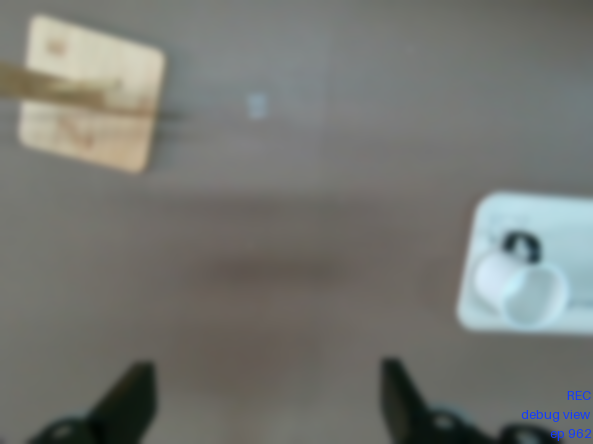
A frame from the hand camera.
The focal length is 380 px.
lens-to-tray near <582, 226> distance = 0.583 m
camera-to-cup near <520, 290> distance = 0.589 m
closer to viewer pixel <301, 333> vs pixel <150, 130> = Pixel <150, 130>
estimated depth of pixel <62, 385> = 0.578 m
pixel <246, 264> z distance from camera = 0.558 m
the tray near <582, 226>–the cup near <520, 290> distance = 0.135 m
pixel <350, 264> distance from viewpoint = 0.570 m
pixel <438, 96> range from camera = 0.524 m
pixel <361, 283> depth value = 0.578 m
